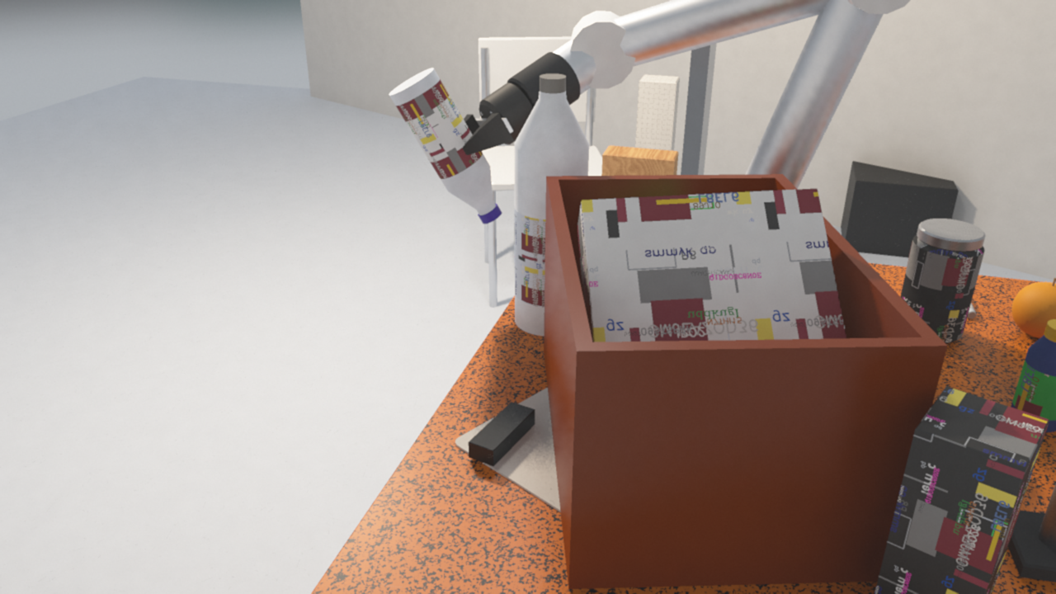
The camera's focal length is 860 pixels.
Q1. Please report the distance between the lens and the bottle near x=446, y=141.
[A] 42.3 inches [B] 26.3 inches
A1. [A]

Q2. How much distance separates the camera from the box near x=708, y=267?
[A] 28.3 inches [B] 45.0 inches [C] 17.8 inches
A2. [A]

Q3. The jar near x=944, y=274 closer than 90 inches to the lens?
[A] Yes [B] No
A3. [A]

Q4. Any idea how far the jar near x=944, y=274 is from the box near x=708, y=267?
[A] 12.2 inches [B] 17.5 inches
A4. [B]

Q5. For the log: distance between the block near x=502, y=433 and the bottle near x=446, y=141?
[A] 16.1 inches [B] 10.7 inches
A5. [A]

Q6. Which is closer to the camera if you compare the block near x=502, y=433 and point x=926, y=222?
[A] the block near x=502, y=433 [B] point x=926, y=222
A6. [A]

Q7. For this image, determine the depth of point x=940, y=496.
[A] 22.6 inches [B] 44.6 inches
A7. [A]

